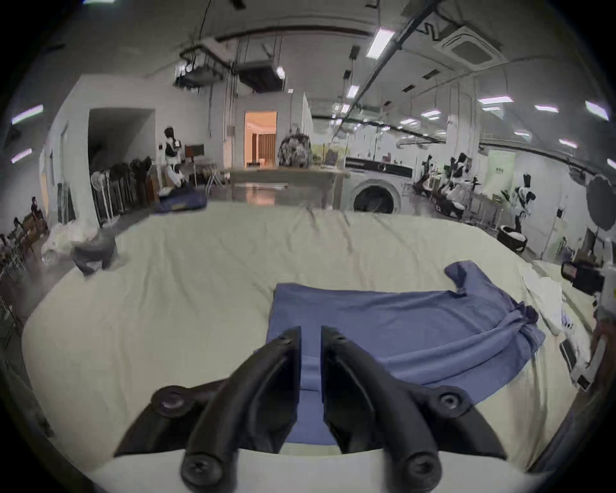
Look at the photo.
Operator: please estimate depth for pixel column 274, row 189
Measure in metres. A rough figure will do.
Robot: about 1.4 m
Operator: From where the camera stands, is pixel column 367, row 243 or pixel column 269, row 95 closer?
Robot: pixel column 367, row 243
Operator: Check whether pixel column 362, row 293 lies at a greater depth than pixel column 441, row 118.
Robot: no
